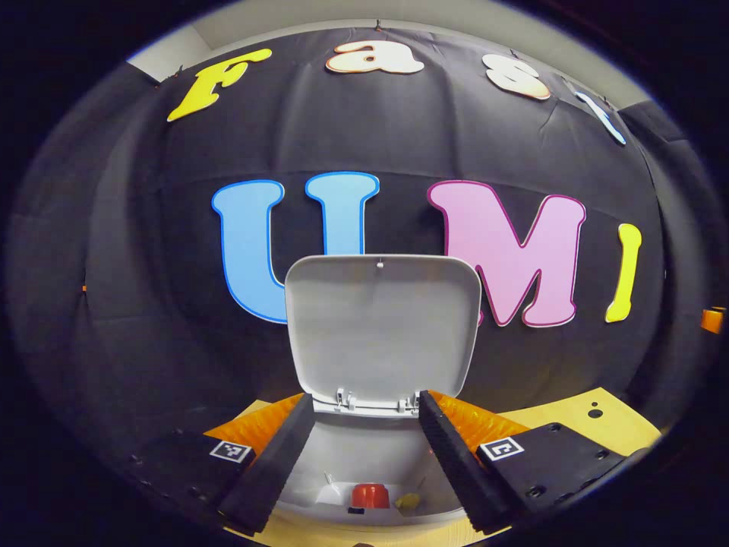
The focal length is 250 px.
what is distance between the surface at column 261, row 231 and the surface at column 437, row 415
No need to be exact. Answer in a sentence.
I'd say 43 centimetres.

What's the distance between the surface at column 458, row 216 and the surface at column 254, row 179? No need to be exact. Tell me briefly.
Looks like 39 centimetres.

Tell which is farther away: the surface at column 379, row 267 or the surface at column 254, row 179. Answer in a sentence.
The farther one is the surface at column 254, row 179.

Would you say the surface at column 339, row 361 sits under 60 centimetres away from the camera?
yes

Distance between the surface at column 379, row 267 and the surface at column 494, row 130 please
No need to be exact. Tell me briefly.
42 centimetres or so.

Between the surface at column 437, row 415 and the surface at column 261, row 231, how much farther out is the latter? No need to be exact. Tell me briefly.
32 centimetres more distance.

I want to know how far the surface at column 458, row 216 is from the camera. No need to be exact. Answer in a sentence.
The camera is 39 centimetres from the surface at column 458, row 216.

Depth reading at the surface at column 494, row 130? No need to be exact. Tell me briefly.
Maybe 35 centimetres.

